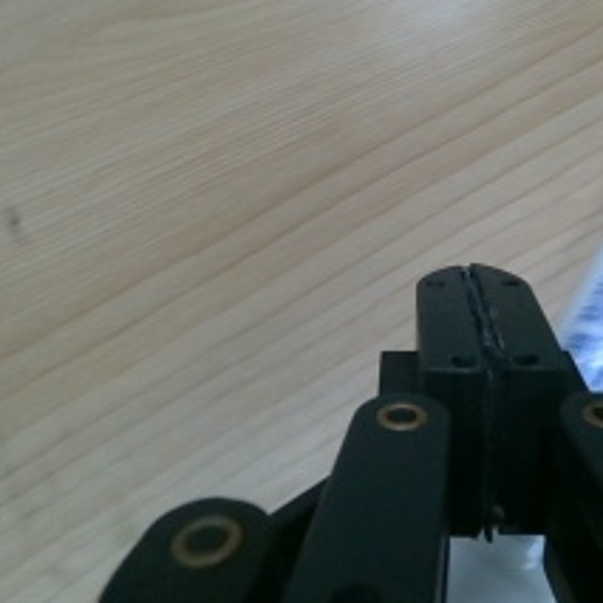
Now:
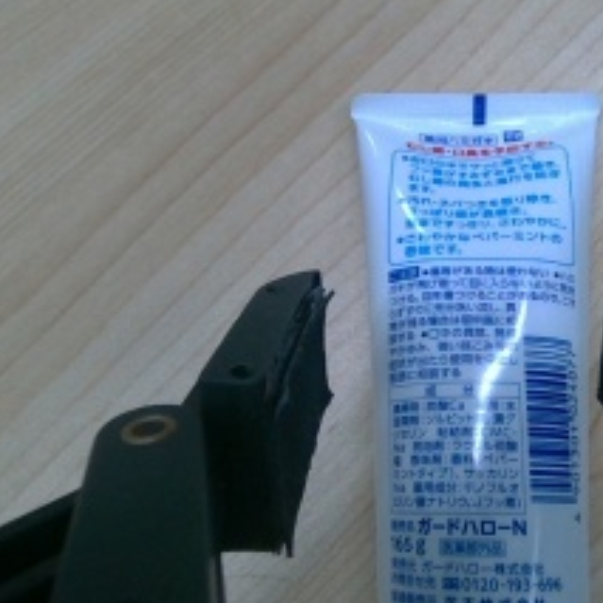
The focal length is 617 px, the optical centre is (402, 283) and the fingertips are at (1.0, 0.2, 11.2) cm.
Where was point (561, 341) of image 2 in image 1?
out of view
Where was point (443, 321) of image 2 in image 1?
out of view
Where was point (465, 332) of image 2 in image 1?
out of view
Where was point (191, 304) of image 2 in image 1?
[356, 278]
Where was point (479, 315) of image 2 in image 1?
out of view
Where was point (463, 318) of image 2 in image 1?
out of view
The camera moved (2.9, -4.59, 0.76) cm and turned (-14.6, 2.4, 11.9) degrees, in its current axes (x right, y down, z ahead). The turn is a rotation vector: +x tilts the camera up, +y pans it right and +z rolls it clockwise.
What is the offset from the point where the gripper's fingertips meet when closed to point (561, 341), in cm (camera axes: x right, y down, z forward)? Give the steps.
In image 1: out of view, so can't triangulate
Estimated depth ≈ 12.5 cm
Right of the camera = (x − centre x) × depth ÷ focal length = (561 − 402) × 12.5 ÷ 617 = 3.2 cm
Down from the camera = (y − centre y) × depth ÷ focal length = (341 − 283) × 12.5 ÷ 617 = 1.2 cm
Offset = (right, down, depth) − fingertips = (3.2, 1.2, 12.5) − (1.0, 0.2, 11.2) = (2.2, 1.0, 1.3) cm
Between the fingers? maybe
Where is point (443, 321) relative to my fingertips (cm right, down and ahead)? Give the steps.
In image 1: out of view, so can't triangulate
Estimated depth ≈ 12.6 cm
Right of the camera = (x − centre x) × depth ÷ focal length = (443 − 402) × 12.6 ÷ 617 = 0.8 cm
Down from the camera = (y − centre y) × depth ÷ focal length = (321 − 283) × 12.6 ÷ 617 = 0.8 cm
Offset = (right, down, depth) − fingertips = (0.8, 0.8, 12.6) − (1.0, 0.2, 11.2) = (-0.2, 0.6, 1.4) cm
Between the fingers? maybe
